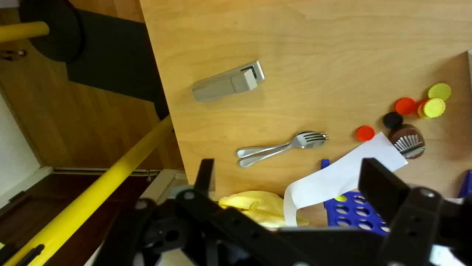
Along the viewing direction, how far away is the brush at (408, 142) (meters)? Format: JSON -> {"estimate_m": 0.481}
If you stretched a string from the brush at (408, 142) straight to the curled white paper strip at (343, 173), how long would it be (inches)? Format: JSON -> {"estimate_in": 4.9}
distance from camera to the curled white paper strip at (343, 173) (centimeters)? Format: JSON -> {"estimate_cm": 52.6}
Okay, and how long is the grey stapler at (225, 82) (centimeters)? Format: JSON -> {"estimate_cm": 13.9}
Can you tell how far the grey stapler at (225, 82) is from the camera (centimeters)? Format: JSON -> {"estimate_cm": 48.8}
